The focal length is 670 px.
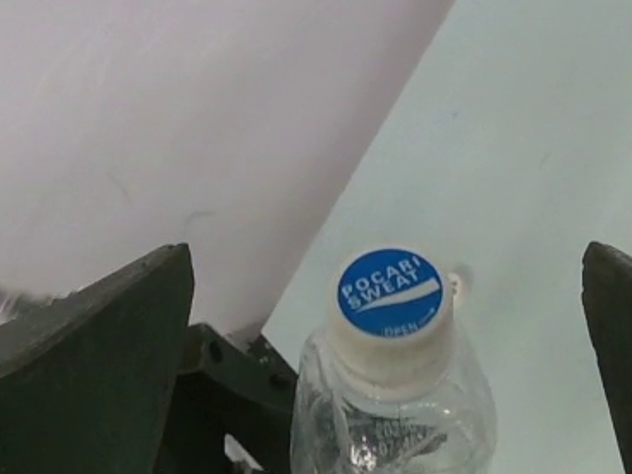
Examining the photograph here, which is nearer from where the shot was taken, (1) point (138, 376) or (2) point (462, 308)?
(1) point (138, 376)

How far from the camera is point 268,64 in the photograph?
763 millimetres

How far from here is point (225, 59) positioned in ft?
2.42

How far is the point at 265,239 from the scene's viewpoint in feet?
2.77

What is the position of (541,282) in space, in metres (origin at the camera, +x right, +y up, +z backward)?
(0.189, -0.038, -0.551)

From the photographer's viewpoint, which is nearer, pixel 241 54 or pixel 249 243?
pixel 241 54

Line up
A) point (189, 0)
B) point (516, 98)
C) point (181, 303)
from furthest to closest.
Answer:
point (189, 0) → point (516, 98) → point (181, 303)

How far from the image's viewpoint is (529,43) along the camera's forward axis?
0.66 meters

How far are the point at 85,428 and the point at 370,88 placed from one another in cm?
76.7

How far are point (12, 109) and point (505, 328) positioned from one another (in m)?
0.50

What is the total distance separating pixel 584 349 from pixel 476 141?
9.95 inches

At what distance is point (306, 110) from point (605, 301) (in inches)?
27.55

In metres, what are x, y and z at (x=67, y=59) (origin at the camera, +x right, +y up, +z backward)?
(-0.239, 0.173, -0.667)

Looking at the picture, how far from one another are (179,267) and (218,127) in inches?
25.03

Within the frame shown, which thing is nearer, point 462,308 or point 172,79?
point 462,308

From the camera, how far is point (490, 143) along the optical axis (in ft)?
2.15

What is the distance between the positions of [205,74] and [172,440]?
55.7 cm

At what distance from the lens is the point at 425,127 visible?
0.73 metres

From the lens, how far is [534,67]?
64.5cm

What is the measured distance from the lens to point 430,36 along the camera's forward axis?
84.8 cm

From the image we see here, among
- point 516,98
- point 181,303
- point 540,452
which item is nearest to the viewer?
point 181,303

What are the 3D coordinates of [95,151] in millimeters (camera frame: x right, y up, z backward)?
(-225, 88, -712)

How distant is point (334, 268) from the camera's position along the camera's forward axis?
0.77m
